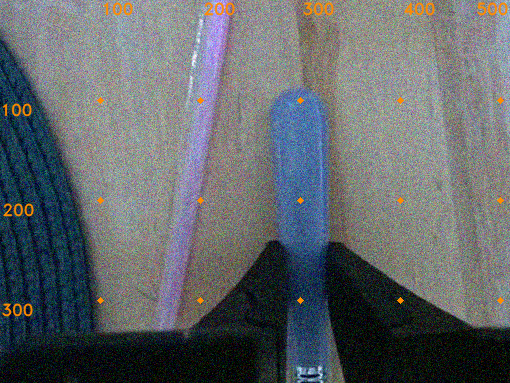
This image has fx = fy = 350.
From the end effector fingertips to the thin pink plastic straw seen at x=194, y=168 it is 4.3 cm.
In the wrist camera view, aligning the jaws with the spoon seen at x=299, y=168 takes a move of 0.3 cm left and 3.1 cm up.
